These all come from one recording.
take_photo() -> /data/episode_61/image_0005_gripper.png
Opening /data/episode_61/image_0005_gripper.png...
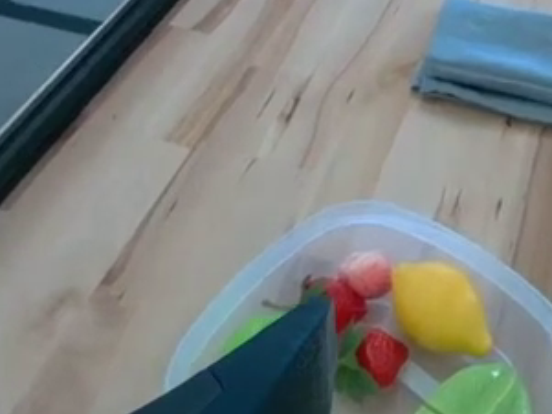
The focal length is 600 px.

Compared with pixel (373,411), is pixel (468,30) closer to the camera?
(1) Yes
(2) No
(2) No
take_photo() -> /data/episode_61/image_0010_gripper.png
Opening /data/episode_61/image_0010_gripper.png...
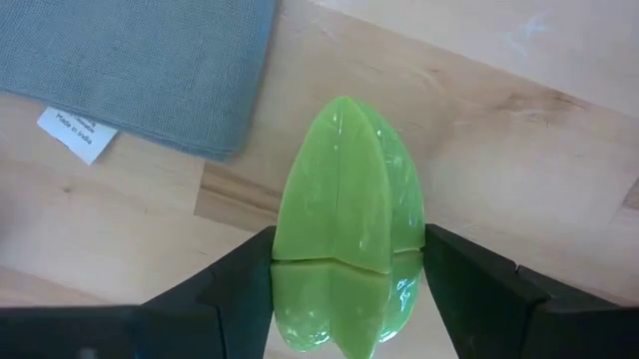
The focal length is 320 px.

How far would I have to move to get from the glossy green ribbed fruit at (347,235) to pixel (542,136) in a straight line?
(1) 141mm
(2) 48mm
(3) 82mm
(3) 82mm
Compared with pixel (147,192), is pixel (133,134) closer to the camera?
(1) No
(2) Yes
(2) Yes
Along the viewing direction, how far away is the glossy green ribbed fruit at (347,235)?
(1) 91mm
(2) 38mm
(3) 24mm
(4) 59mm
(1) 91mm
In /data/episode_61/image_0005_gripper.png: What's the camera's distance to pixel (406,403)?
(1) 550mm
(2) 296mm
(2) 296mm
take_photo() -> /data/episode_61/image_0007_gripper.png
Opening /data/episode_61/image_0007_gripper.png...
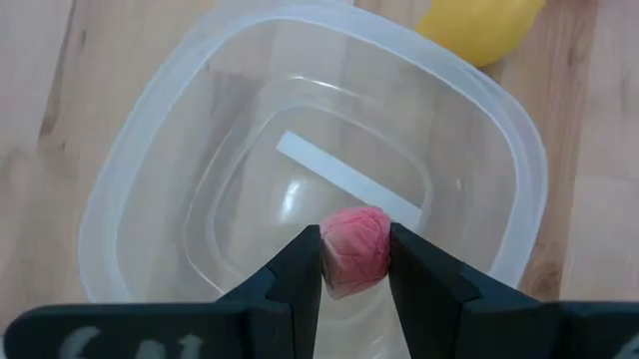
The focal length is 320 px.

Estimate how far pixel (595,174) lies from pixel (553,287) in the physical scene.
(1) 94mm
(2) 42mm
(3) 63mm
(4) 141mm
(3) 63mm
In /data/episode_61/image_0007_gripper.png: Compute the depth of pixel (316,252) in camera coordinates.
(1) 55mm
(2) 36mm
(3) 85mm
(3) 85mm
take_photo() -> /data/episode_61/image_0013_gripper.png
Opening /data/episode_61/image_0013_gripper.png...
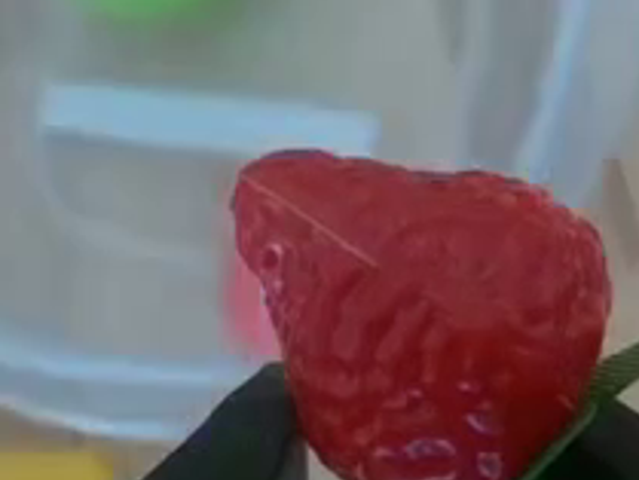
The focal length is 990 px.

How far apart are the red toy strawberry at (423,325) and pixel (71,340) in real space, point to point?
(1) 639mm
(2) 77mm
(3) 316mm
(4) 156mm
(4) 156mm
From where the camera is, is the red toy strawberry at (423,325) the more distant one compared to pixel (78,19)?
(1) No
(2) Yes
(1) No
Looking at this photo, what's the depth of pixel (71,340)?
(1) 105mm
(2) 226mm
(2) 226mm
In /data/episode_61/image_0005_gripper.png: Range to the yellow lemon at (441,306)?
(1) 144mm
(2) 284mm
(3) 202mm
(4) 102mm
(2) 284mm
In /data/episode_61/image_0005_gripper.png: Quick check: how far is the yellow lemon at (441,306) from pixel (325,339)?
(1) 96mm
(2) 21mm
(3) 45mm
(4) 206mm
(4) 206mm
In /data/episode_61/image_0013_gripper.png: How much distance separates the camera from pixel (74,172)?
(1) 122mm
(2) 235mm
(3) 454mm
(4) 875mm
(2) 235mm
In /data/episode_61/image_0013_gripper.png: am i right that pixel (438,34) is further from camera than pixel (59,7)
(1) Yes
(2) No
(2) No
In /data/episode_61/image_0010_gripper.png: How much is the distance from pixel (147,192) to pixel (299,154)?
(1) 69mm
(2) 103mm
(1) 69mm
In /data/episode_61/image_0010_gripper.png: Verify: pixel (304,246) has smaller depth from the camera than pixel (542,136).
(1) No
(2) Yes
(2) Yes
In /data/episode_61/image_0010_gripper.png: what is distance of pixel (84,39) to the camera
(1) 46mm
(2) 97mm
(2) 97mm
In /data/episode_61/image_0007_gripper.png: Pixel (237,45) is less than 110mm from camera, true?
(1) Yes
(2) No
(2) No
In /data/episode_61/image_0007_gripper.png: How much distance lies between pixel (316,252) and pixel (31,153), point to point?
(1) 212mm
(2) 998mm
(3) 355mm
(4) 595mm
(1) 212mm
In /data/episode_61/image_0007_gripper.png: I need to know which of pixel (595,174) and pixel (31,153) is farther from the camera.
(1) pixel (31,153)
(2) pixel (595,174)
(1) pixel (31,153)
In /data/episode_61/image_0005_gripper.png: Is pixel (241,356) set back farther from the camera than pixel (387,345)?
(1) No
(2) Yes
(1) No
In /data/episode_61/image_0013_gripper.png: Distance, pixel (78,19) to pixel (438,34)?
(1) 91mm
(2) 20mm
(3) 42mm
(1) 91mm
